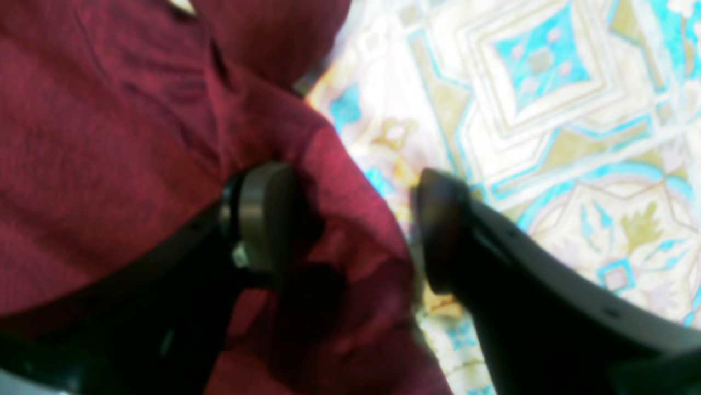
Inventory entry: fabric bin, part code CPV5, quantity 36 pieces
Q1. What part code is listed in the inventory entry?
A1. The part code listed is CPV5.

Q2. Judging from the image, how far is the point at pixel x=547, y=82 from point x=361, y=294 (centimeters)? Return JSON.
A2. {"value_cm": 10.1}

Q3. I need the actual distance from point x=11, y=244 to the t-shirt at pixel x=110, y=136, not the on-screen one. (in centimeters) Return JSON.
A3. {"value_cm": 6.8}

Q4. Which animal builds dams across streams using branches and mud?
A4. Beavers build dams across streams using branches and mud.

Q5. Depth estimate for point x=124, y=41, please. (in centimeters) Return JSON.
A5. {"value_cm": 10.7}

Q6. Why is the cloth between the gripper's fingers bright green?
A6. The cloth isn't bright green; it's dark red.

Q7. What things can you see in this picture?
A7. I can see a dark red cloth, two black gripper fingers and a white surface with a blue and beige pattern.

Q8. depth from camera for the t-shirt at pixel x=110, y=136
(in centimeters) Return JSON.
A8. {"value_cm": 11.5}

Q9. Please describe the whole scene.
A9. A crumpled dark red cloth covers the left side of the view, with a fold of it lying between two dark gripper fingers. Beneath it is a pale surface decorated with blue and beige floral and diamond shapes. The gripper fingers are close to the camera and look blurry.

